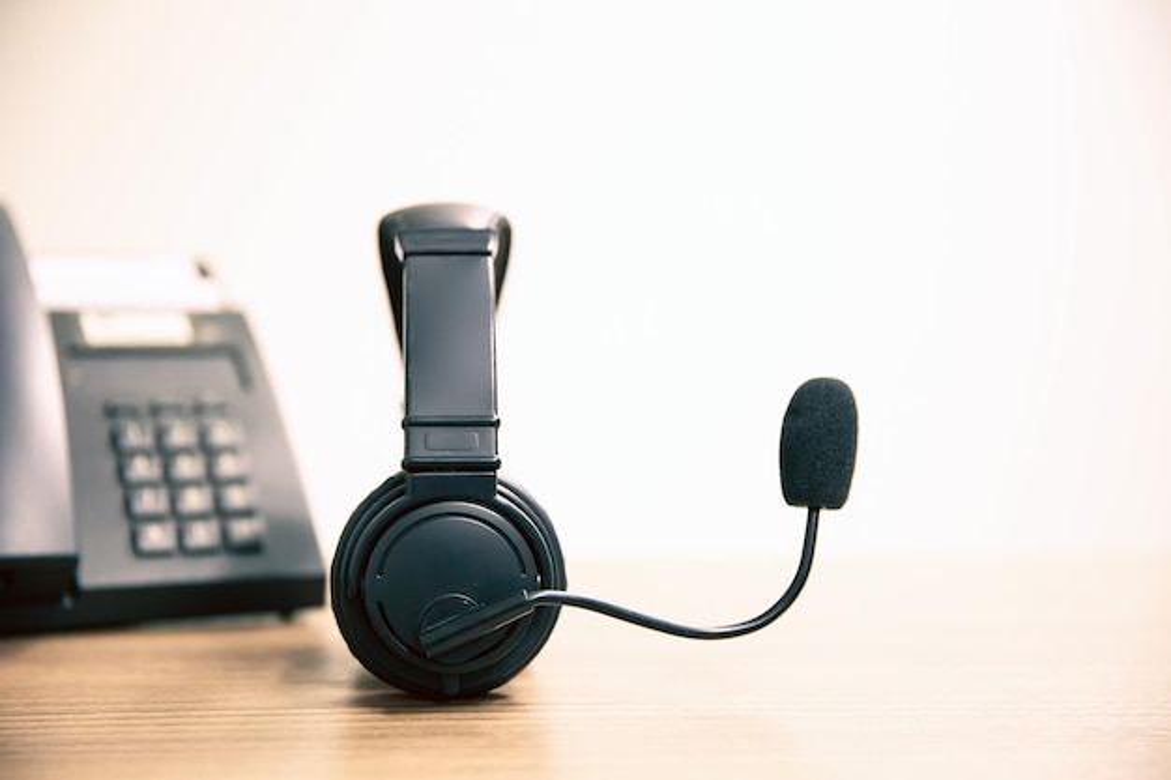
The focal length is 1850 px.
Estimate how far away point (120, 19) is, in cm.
108.1
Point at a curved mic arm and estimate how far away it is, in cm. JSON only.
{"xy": [535, 601], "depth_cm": 61.0}
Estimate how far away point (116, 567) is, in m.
0.786
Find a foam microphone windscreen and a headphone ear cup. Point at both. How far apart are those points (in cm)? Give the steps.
Foam microphone windscreen: pixel (818, 444), depth ≈ 61.8 cm
Headphone ear cup: pixel (442, 584), depth ≈ 62.1 cm
Offset in the image plane ≈ 13.4 cm
Depth offset = 62.1 - 61.8 = 0.3 cm
Straight-line distance = sqrt(offset in the image plane^2 + depth offset^2) = sqrt(13.4^2 + 0.3^2) = 13.4 cm
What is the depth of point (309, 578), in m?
0.815
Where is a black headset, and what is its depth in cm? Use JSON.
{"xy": [476, 526], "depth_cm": 62.6}
